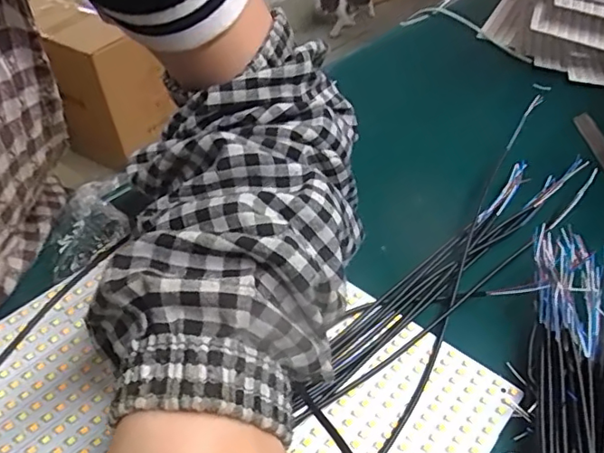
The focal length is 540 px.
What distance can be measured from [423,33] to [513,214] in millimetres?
365

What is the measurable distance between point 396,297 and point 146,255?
0.499ft

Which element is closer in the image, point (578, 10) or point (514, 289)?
point (514, 289)

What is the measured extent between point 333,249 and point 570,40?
36.1 centimetres

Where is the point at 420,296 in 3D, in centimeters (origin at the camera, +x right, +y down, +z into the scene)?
(7.0, 4.1, 30.7)

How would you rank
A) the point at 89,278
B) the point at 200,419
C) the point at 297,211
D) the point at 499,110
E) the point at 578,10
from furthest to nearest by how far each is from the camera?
the point at 499,110
the point at 578,10
the point at 89,278
the point at 297,211
the point at 200,419

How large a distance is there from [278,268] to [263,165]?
6.4cm

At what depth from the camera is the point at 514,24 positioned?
57.8 cm

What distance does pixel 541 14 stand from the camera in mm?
479

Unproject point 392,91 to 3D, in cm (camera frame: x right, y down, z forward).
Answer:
(11.8, -17.1, 70.7)

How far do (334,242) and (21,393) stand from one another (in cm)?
16.5

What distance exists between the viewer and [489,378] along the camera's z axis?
0.854ft

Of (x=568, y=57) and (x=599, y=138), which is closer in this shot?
(x=599, y=138)

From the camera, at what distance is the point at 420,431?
24.3 centimetres

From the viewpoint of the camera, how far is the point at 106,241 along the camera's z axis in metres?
0.334

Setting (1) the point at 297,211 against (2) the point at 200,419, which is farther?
(1) the point at 297,211

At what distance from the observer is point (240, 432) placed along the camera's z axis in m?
0.176

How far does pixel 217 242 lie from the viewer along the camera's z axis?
20.2cm

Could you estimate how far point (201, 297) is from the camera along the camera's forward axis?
0.614 ft

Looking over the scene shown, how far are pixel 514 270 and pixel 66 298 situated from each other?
0.247 metres

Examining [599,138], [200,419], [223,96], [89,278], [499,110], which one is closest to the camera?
[200,419]

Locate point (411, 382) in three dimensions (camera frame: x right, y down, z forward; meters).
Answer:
(0.056, 0.079, 0.263)

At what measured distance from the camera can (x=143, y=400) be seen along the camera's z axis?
6.79 inches
